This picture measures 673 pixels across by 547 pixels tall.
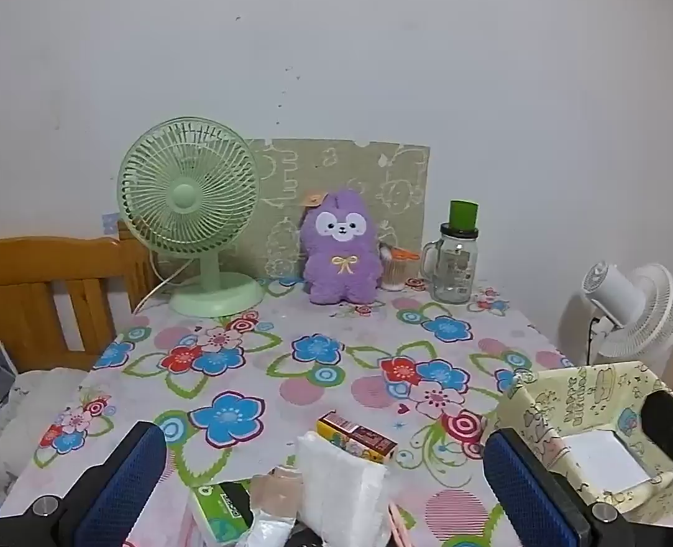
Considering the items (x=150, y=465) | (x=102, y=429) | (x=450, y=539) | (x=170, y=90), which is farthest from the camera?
(x=170, y=90)

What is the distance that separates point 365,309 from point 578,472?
0.479m

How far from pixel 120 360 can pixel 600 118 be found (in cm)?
111.8

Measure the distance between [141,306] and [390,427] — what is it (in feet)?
1.648

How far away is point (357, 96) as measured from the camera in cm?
68.9

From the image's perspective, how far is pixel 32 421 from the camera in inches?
16.21

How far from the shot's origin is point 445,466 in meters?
0.322

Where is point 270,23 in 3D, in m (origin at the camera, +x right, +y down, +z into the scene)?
(-0.122, -0.490, 0.620)

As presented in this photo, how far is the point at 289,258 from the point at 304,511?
603mm

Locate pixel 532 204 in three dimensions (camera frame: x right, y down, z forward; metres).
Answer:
(0.448, -0.167, 0.791)

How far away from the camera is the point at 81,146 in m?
0.647

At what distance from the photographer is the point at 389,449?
28.5cm

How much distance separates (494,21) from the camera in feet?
2.116

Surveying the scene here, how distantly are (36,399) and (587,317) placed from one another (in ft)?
4.226

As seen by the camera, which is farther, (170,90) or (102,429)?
(170,90)

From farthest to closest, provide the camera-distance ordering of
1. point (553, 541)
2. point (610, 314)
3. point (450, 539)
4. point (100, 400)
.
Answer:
point (610, 314)
point (100, 400)
point (450, 539)
point (553, 541)

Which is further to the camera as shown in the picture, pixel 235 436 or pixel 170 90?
pixel 170 90

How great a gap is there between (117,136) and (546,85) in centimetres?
92.5

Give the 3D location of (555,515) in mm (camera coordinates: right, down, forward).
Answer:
(49, 51, 62)

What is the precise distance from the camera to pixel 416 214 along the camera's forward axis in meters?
0.781

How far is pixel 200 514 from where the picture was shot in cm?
21.8

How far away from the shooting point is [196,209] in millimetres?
508

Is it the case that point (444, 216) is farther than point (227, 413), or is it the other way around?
point (444, 216)
